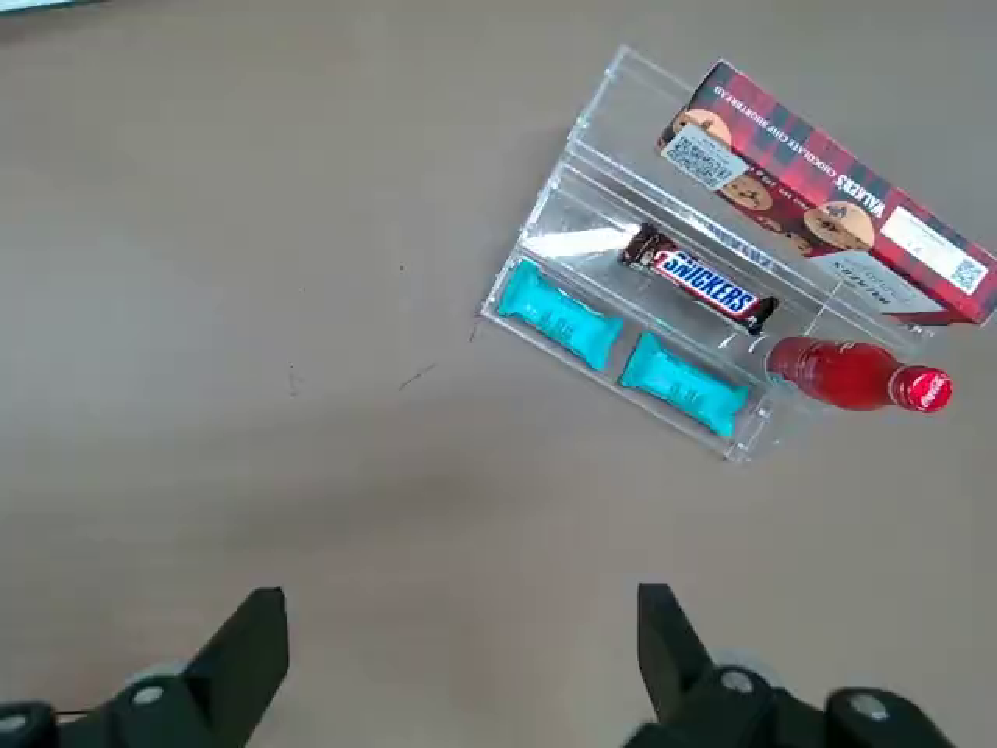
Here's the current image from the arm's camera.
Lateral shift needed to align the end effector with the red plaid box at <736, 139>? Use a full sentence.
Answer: Measured sideways from the fingers, the position of the red plaid box at <736, 139> is 157 millimetres right.
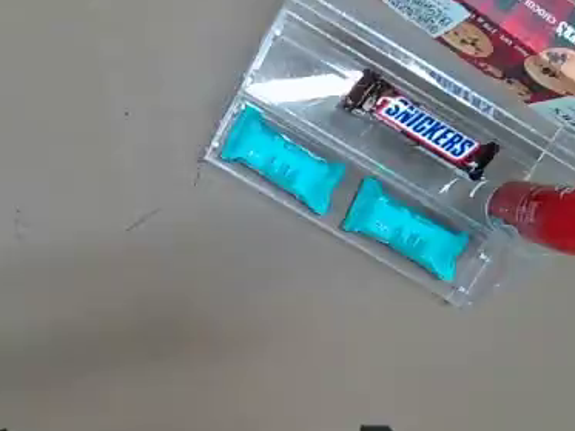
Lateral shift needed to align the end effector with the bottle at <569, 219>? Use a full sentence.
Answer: Measured sideways from the fingers, the position of the bottle at <569, 219> is 257 millimetres right.
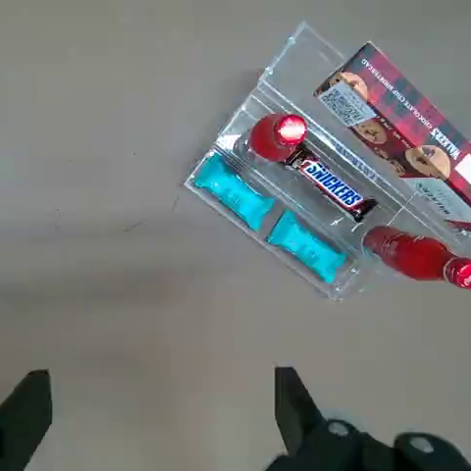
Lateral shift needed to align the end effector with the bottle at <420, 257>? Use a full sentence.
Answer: Measured sideways from the fingers, the position of the bottle at <420, 257> is 264 millimetres right.
